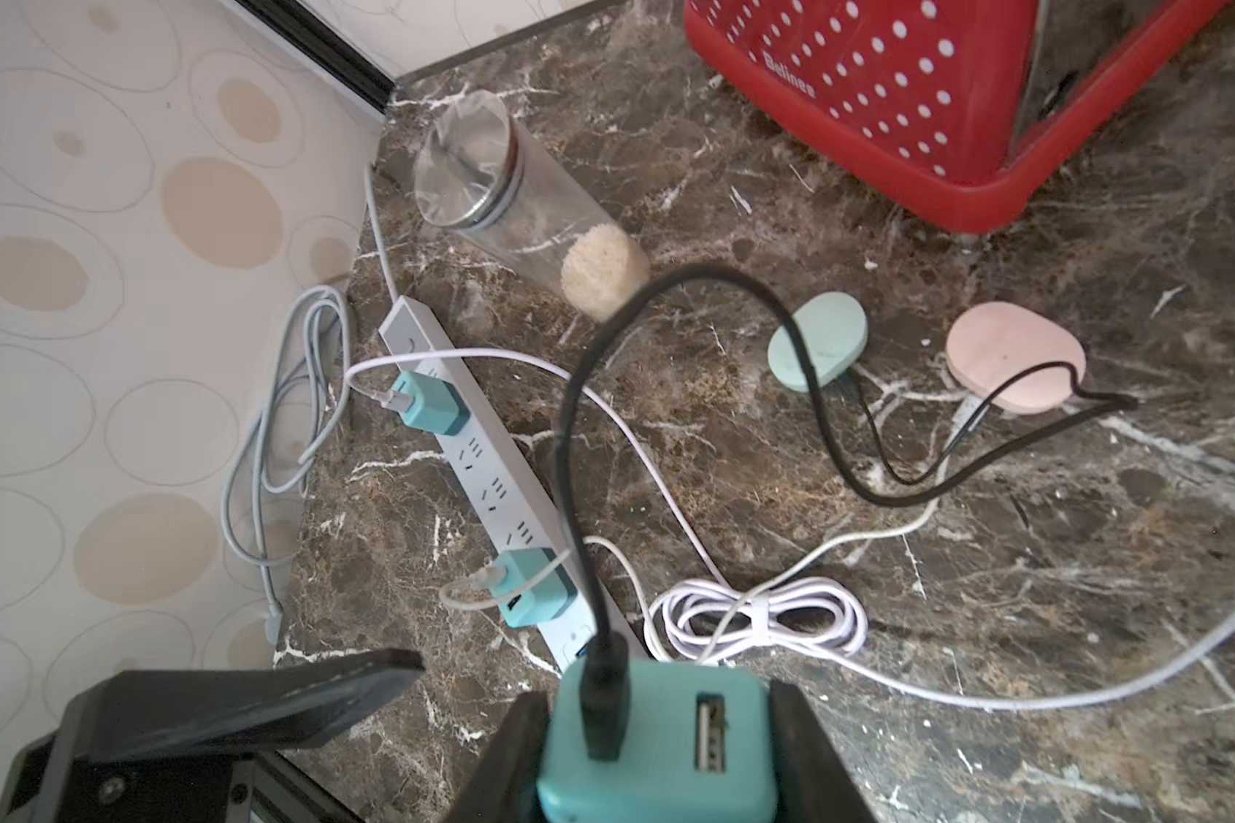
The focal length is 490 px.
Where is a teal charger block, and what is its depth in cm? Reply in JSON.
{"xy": [437, 412], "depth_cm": 37.4}
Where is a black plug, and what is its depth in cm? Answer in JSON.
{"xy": [603, 695], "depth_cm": 7.8}
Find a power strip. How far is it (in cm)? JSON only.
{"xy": [510, 500], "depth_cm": 36.8}
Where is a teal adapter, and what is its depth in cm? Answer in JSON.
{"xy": [540, 604], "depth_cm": 29.6}
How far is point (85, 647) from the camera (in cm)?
46.6
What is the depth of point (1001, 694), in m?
0.243
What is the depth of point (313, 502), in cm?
54.3
